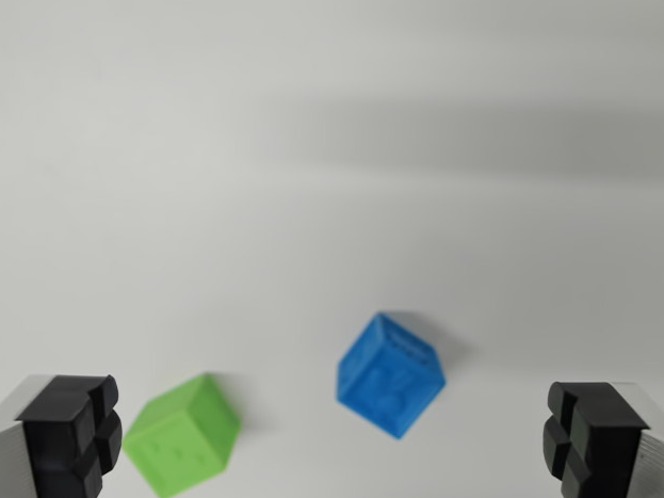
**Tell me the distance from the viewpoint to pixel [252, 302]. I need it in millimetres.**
403 millimeters.

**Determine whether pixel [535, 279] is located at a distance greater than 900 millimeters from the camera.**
No.

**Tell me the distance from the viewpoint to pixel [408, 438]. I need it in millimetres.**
428 millimeters.

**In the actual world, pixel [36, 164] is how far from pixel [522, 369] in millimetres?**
382 millimeters.

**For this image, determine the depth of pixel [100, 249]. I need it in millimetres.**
395 millimeters.

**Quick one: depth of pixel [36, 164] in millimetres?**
381 millimeters.

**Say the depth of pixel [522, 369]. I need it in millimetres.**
410 millimeters.

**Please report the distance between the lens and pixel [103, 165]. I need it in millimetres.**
380 millimeters.

